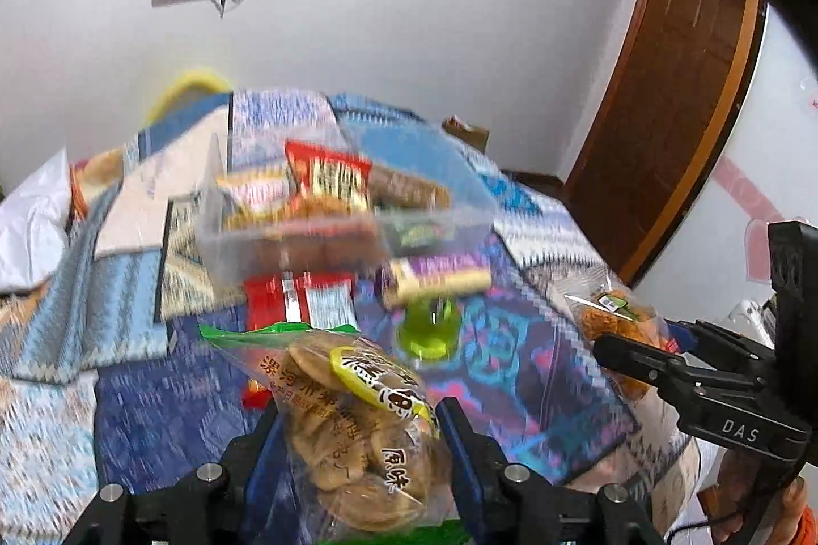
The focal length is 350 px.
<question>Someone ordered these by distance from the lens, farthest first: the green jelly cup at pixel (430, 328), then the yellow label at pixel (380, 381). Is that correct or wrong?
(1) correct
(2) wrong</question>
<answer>1</answer>
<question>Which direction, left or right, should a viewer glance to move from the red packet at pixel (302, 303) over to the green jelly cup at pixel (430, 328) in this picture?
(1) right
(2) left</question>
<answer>1</answer>
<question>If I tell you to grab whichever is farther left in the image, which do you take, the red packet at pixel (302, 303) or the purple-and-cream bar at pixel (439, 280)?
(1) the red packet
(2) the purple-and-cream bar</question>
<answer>1</answer>
